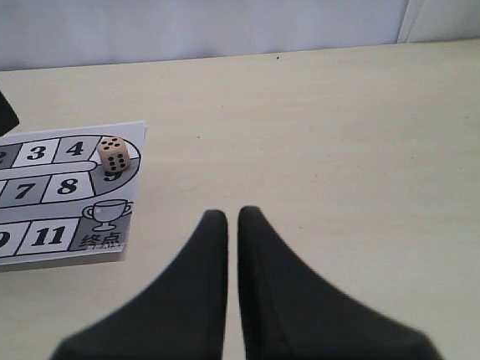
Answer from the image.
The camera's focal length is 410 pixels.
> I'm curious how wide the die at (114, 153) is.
Just about 3.0 cm.
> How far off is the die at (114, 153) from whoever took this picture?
Roughly 43.0 cm from the viewpoint.
